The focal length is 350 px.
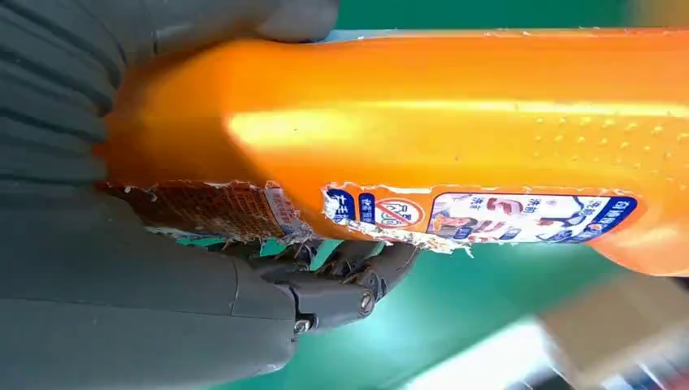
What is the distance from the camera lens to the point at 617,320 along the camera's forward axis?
1.989ft

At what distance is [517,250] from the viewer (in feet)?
1.51

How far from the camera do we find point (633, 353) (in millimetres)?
576

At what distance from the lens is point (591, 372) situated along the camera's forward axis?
59.0 cm

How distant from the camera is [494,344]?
70.6 centimetres

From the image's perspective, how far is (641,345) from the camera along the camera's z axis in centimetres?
57.5

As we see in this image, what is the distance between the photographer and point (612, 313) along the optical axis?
0.61 metres

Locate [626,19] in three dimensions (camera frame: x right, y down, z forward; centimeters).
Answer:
(21.1, -13.4, 26.1)

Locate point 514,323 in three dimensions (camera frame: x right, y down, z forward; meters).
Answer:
(0.319, 0.237, 0.656)

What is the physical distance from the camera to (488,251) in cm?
43.5

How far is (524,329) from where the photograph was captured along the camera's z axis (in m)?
0.69

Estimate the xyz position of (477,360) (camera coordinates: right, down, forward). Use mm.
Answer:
(280, 344, 737)
